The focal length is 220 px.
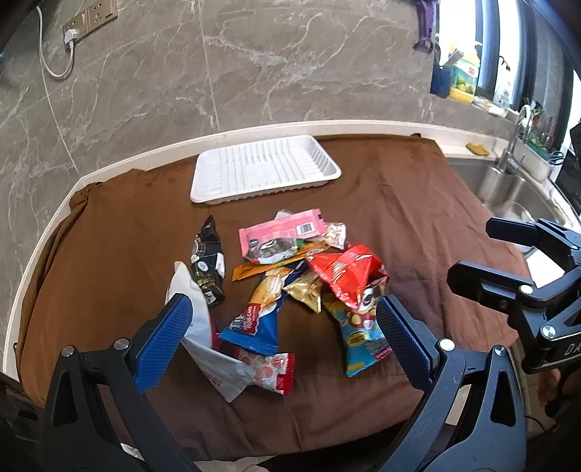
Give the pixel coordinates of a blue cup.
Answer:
[441,80]

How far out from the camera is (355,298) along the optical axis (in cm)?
21.4

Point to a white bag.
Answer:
[196,312]

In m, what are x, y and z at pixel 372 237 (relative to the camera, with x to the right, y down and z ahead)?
(0.141, 0.006, 0.336)

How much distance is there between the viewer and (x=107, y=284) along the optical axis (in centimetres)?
29.0

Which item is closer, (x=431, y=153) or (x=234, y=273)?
(x=234, y=273)

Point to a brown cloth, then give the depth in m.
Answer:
(418, 203), 0.389 m

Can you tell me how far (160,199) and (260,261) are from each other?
0.978ft

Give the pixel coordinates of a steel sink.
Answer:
[508, 185]

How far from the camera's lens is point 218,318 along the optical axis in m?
0.256

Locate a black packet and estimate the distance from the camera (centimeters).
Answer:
(209,261), 29.7 centimeters

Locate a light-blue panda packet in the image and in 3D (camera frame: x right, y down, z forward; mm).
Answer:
(360, 338), at (79, 106, 203)

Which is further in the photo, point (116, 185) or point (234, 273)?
point (116, 185)

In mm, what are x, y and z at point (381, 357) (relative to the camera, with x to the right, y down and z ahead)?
(105, 130, 198)

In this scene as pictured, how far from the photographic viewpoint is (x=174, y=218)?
387 mm

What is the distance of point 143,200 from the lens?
16.81 inches

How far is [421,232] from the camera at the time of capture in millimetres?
338

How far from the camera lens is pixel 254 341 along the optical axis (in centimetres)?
21.1

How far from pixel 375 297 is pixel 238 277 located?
17.4 cm

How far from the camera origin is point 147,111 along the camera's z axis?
41.7 cm

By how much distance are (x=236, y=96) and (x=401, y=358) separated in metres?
0.552

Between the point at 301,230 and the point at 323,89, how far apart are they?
0.389 metres

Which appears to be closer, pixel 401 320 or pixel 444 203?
pixel 401 320
